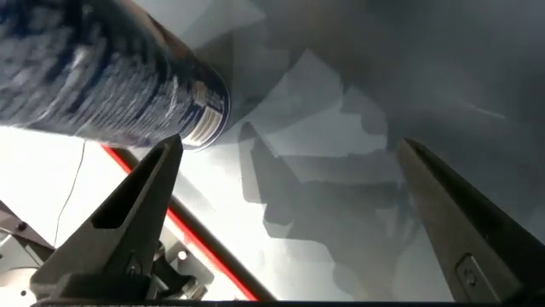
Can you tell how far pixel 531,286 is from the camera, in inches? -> 2.4 inches.
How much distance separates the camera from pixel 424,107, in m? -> 0.199 meters.
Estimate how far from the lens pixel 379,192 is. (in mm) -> 199 millimeters.
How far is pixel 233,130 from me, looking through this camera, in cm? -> 20.9 centimeters.
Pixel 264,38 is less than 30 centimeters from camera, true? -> Yes.
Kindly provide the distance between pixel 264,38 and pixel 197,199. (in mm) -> 132 millimeters.
